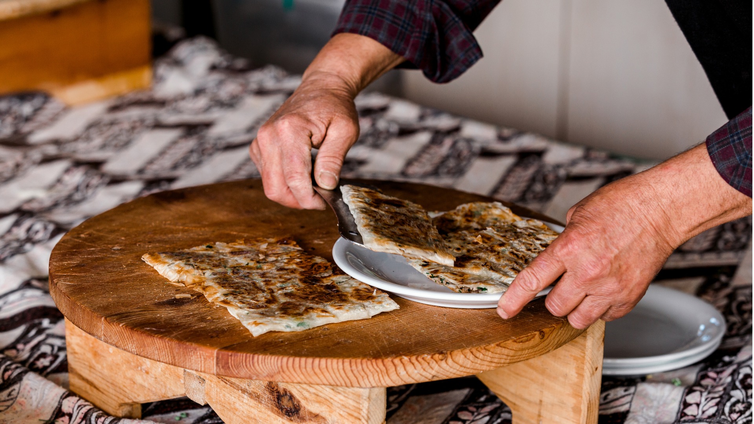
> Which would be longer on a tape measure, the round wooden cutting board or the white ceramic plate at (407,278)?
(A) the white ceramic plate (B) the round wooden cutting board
(B) the round wooden cutting board
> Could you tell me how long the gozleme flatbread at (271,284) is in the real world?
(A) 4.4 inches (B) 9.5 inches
(B) 9.5 inches
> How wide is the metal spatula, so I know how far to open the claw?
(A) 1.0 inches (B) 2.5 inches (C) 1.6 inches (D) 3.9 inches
(B) 2.5 inches
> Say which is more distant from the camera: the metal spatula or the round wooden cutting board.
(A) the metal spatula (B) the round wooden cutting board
(A) the metal spatula
